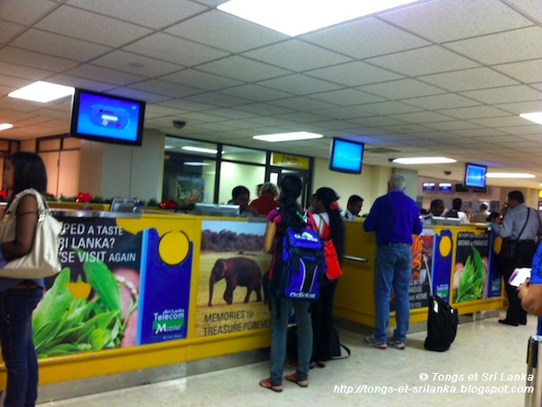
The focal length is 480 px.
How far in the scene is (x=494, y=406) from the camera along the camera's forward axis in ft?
10.7

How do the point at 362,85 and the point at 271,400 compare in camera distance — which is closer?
the point at 271,400

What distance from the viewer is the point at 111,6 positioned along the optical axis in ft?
10.4

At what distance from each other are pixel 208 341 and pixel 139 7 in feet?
7.79

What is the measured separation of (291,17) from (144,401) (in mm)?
2679

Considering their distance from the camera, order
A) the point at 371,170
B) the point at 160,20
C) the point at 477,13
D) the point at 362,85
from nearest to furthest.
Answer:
the point at 477,13 < the point at 160,20 < the point at 362,85 < the point at 371,170

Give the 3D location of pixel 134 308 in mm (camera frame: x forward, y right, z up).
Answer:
(3130, -896, -687)

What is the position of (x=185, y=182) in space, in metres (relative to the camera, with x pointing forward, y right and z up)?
(10.86, -1.95, 0.47)

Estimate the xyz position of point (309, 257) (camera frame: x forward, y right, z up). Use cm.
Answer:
(320, 26, -36)

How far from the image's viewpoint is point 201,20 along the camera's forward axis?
131 inches

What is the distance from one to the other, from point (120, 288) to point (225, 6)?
1.93 metres

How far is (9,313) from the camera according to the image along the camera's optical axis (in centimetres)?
228

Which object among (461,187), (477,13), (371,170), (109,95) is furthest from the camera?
(461,187)

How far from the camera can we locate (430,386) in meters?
3.59

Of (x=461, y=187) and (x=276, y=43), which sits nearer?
(x=276, y=43)

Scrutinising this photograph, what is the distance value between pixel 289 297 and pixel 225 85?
9.63 ft

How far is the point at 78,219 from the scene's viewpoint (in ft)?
9.43

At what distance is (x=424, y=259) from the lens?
5.09 metres

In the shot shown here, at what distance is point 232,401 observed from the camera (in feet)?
10.1

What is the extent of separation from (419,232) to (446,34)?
2.00 metres

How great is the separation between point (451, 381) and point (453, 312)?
91 cm

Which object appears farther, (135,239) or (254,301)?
(254,301)

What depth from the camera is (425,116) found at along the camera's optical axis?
20.5ft
